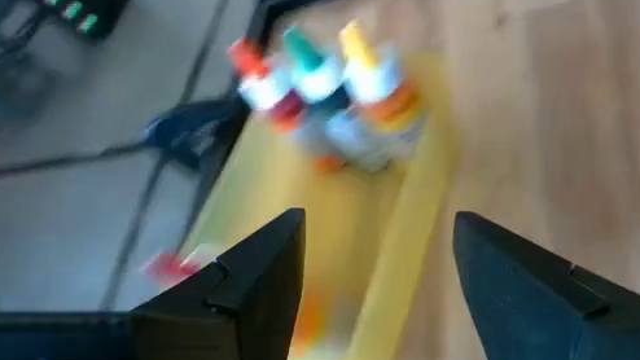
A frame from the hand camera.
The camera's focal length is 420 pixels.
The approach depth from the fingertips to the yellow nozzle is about 11 cm.
